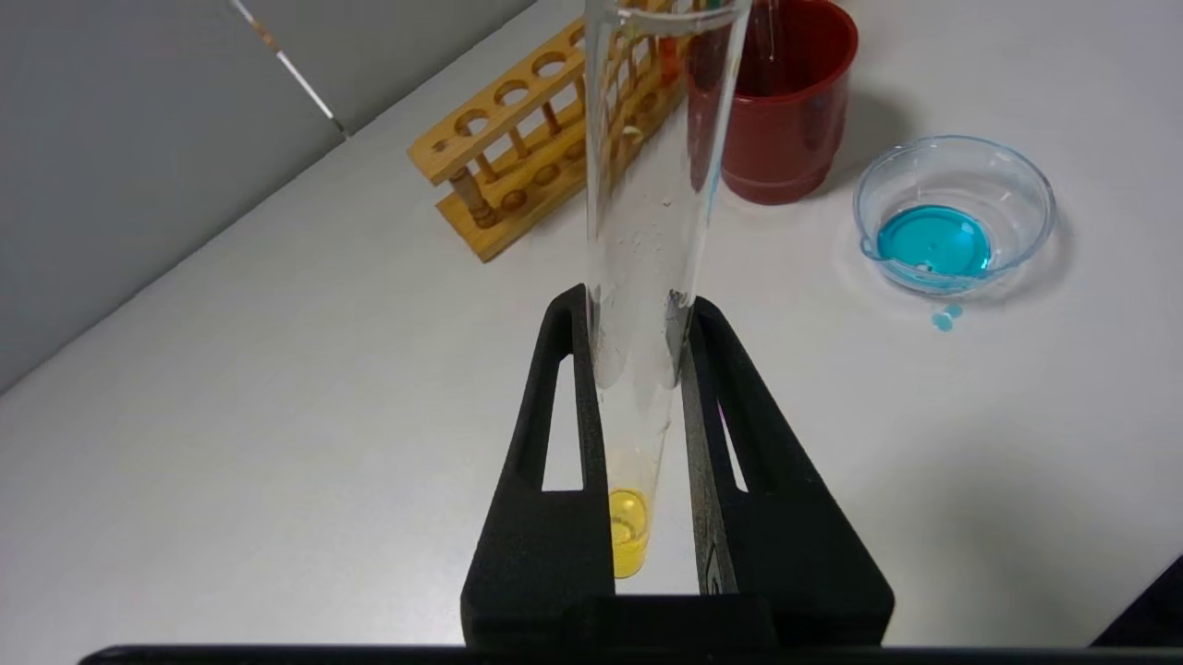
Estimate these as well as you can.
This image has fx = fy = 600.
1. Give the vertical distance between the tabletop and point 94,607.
0.0 inches
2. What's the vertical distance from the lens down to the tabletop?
12.4 inches
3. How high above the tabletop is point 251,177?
0.7 inches
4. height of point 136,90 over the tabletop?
4.8 inches
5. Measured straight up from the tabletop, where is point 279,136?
1.3 inches
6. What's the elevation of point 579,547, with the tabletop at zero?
9.4 inches
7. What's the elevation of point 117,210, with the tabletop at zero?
2.5 inches
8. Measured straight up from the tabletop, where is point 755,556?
9.3 inches
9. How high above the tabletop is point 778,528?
9.2 inches
